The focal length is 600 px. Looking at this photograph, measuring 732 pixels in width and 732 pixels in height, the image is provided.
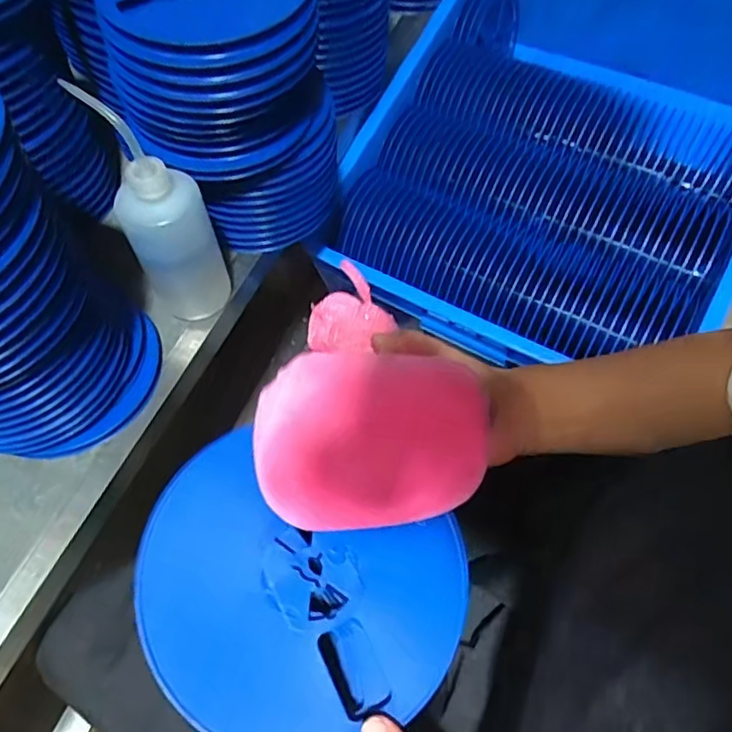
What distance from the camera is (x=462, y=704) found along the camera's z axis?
386mm

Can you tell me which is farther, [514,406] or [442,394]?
[514,406]

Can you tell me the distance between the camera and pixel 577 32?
889 mm

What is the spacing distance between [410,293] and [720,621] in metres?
0.526

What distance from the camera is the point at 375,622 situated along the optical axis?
325mm

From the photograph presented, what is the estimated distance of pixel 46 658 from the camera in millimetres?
495

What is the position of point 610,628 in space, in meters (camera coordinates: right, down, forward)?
(0.104, 0.112, 0.257)

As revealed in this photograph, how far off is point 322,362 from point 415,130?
2.048 ft

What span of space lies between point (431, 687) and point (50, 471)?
378mm

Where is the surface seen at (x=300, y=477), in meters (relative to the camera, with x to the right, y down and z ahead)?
(-0.032, 0.055, 0.296)

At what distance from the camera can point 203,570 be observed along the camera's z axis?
12.45 inches

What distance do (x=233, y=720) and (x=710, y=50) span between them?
0.967 metres

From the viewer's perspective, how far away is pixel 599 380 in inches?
14.96

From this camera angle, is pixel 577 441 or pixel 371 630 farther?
pixel 577 441

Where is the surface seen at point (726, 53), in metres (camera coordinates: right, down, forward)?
(0.488, -0.423, 0.818)

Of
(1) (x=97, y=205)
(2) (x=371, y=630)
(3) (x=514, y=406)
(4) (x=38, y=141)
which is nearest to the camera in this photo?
(2) (x=371, y=630)

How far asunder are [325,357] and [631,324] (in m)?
0.539

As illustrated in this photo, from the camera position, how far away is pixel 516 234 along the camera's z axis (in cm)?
74.8

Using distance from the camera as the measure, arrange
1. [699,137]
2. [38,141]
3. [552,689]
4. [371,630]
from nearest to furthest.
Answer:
1. [552,689]
2. [371,630]
3. [38,141]
4. [699,137]

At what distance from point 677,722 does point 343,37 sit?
65.4cm

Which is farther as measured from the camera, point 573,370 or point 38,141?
point 38,141

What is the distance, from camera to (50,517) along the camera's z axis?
0.507 meters

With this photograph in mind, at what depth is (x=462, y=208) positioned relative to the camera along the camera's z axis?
75.9 centimetres
